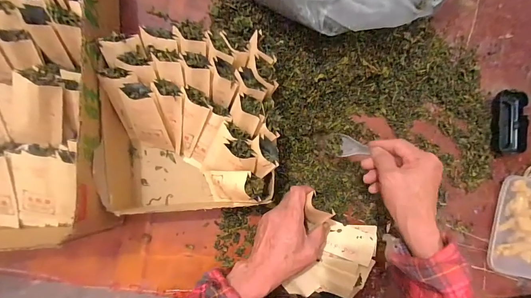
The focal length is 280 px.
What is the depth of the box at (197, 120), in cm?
41.0
